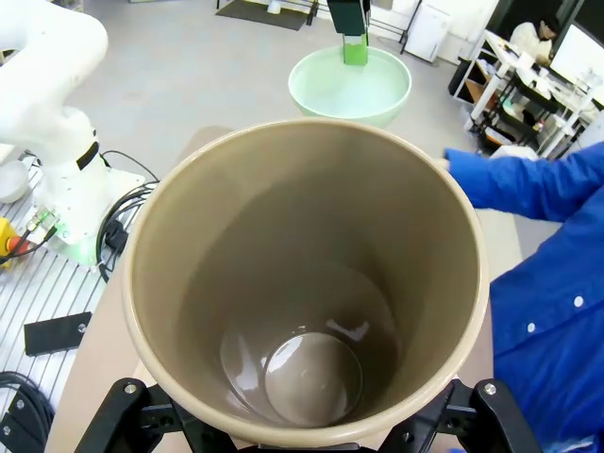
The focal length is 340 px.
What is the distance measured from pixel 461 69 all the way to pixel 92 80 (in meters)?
3.098

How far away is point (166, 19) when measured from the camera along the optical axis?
2691mm

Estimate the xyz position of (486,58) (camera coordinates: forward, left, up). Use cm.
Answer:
(243.5, -157.9, 153.6)

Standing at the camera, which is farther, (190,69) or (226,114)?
(190,69)

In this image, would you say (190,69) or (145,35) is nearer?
(190,69)

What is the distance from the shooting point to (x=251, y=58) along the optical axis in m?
2.476

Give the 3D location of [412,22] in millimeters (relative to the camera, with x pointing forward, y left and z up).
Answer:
(2962, -1107, 2202)

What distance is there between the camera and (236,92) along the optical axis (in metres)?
2.169

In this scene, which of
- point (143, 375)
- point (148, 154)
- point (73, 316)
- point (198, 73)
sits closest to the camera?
point (143, 375)

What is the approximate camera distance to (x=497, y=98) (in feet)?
7.275

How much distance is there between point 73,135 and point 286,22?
3286 millimetres

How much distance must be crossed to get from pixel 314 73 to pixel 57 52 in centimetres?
35.4

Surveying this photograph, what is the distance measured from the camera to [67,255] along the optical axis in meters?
0.556

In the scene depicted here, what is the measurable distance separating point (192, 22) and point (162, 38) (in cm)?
44.1

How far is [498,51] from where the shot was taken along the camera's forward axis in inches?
82.00

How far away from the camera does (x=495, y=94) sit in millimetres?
2236

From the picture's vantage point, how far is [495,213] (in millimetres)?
2074

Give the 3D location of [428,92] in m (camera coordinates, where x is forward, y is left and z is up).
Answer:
(2.788, -1.112, 1.290)

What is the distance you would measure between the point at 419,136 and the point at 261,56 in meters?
1.410

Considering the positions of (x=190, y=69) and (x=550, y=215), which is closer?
(x=550, y=215)

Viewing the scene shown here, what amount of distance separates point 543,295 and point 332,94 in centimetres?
41.7

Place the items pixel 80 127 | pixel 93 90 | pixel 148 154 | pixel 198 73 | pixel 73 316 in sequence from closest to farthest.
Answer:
pixel 80 127 < pixel 73 316 < pixel 148 154 < pixel 93 90 < pixel 198 73

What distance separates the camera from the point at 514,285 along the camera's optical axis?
1.661ft
